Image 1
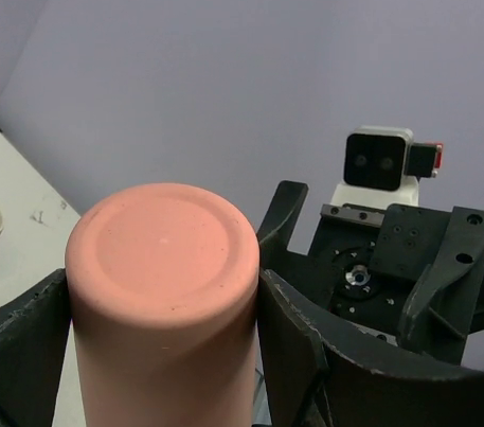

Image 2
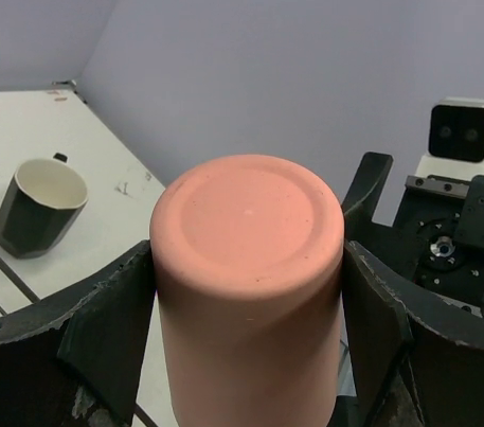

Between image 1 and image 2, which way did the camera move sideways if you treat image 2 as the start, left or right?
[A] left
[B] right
B

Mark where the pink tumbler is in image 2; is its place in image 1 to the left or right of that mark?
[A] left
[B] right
A

